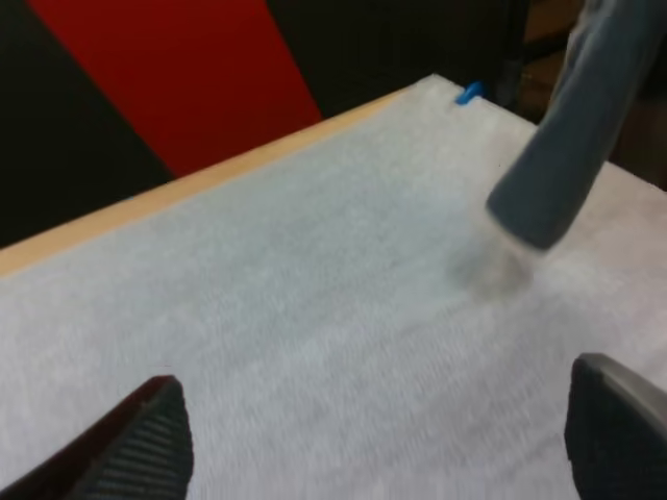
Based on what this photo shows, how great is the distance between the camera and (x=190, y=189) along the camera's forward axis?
673 mm

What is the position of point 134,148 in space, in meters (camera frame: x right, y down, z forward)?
(-0.310, -0.164, 0.930)

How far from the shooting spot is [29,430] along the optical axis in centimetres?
46.2

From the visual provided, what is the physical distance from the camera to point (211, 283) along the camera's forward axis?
573mm

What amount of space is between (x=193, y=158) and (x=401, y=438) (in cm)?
67.7

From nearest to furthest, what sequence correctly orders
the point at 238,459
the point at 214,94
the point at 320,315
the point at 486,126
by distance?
1. the point at 238,459
2. the point at 320,315
3. the point at 486,126
4. the point at 214,94

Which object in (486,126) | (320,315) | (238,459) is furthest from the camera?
(486,126)

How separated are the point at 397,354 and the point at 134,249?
0.273 metres

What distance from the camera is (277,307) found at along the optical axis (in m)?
0.552

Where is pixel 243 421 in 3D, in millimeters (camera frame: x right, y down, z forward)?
(-77, 118, 469)

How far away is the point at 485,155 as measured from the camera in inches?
28.54

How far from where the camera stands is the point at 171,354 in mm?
513

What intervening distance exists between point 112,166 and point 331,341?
54.8 centimetres

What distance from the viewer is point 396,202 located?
0.662m

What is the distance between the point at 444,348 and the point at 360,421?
0.323 ft

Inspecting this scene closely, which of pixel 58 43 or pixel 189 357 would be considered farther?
pixel 58 43

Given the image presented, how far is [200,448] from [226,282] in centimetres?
16.6

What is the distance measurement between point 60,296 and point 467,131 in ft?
1.571

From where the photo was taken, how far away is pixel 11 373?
499mm

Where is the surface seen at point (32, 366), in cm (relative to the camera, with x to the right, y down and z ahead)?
(-24.8, 8.3, 50.4)

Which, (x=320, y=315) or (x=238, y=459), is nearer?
(x=238, y=459)

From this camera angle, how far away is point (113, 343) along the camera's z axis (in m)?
0.522

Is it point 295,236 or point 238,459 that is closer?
point 238,459
